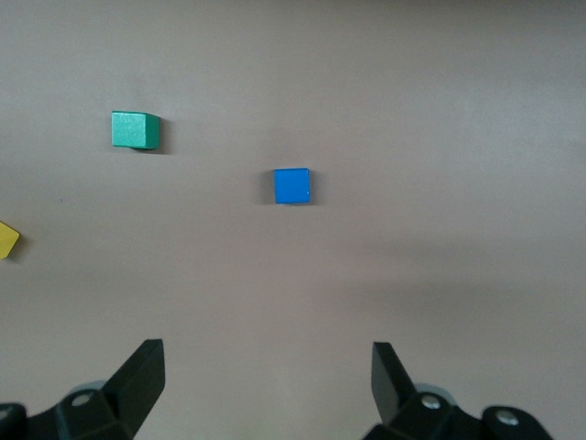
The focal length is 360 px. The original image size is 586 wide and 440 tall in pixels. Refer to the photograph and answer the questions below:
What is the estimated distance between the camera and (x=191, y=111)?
543mm

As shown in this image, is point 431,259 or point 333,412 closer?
point 431,259

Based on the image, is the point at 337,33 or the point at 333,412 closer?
the point at 337,33

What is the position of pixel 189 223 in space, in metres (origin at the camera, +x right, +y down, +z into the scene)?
(-0.170, 0.003, 0.573)

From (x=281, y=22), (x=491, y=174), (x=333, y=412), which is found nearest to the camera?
(x=281, y=22)

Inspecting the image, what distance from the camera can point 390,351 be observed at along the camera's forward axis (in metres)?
0.14

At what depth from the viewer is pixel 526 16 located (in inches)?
20.54

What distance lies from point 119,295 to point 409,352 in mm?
506

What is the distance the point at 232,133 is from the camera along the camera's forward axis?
1.802 ft

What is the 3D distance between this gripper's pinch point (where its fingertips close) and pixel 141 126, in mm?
434

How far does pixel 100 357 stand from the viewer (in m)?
0.61

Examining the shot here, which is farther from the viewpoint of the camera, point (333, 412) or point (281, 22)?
point (333, 412)

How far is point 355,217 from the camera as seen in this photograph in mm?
573

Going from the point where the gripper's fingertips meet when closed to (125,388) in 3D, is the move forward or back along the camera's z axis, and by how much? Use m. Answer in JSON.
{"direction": "back", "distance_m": 0.049}

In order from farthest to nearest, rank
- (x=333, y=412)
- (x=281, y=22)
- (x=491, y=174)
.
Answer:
(x=333, y=412), (x=491, y=174), (x=281, y=22)

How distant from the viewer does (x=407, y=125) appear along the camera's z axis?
0.55m

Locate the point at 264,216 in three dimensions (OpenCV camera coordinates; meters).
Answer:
(-0.050, -0.007, 0.572)

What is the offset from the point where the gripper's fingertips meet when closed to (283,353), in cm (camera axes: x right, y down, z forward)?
(-1.0, 16.9, 44.9)

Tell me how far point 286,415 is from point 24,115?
0.66 meters

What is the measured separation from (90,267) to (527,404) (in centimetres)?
80.2

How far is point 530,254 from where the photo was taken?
1.918ft

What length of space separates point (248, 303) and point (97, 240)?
269 millimetres

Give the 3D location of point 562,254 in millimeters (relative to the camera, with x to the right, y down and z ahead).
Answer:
(446, 55, 585)

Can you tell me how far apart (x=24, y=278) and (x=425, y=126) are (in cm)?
70.0

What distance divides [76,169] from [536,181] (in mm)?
734

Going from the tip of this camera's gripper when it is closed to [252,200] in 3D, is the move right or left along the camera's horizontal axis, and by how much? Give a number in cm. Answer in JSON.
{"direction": "left", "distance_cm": 5.8}

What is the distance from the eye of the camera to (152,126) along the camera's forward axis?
51.9cm
